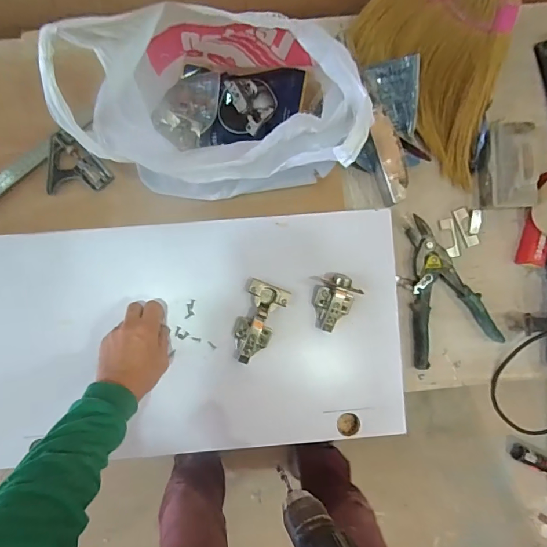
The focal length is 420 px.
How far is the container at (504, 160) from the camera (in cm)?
64.5
